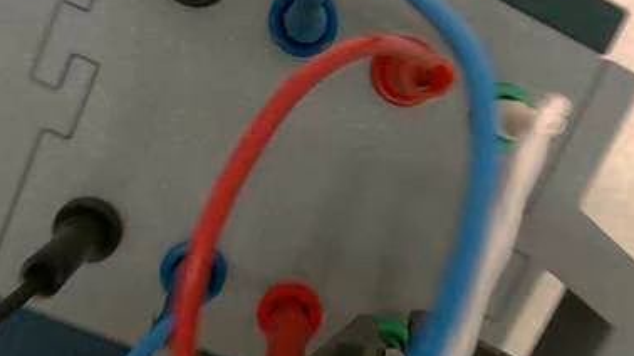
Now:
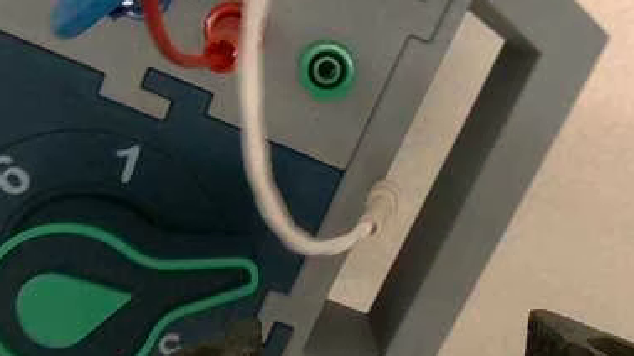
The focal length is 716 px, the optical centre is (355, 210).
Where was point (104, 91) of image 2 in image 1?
out of view
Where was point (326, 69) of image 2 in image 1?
hidden
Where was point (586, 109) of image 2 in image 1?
out of view
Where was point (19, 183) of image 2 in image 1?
out of view
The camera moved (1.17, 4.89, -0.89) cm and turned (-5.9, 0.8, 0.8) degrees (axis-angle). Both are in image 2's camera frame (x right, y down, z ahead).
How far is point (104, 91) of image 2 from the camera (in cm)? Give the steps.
In image 1: out of view, so can't triangulate
Estimated depth ~ 17.0 cm
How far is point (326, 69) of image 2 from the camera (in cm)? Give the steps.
In image 1: hidden, so can't triangulate
Estimated depth ~ 17.3 cm
